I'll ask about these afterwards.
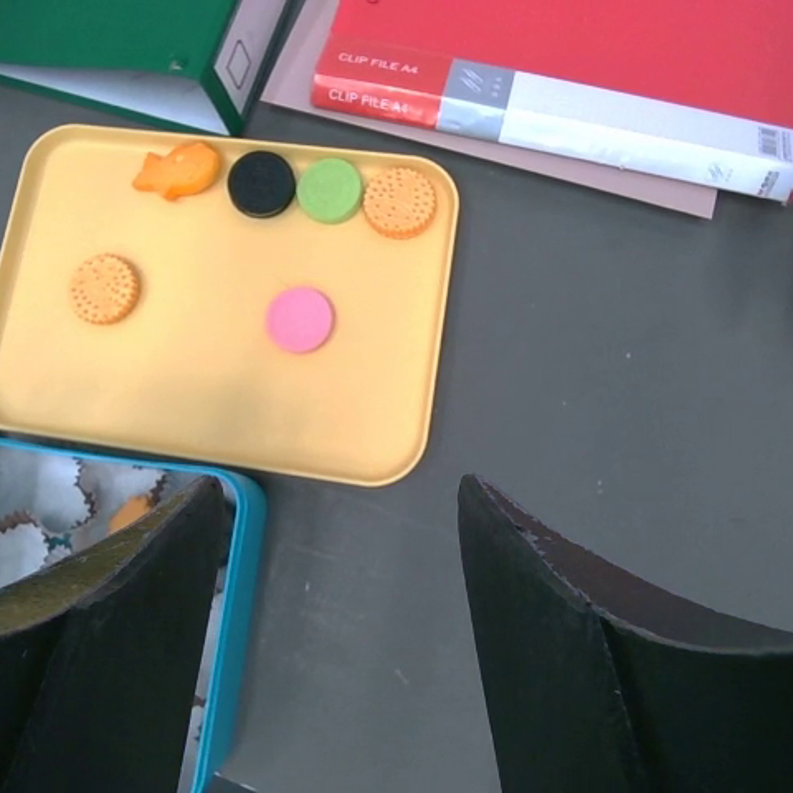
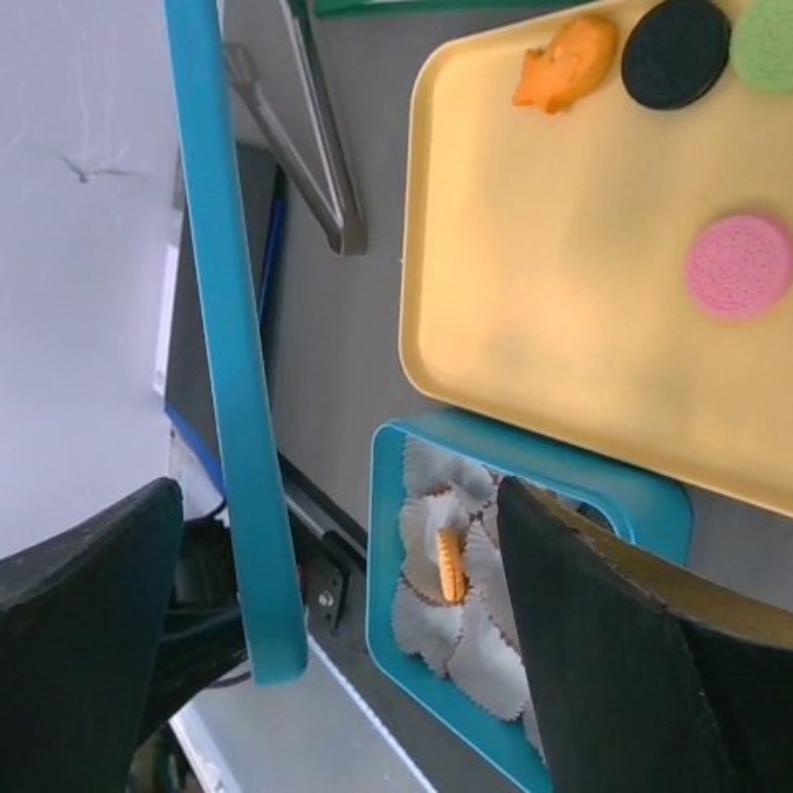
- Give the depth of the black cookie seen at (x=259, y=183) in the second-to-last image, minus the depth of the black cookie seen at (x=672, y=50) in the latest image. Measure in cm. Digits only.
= 15.4
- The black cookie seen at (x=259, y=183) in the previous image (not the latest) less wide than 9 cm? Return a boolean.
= True
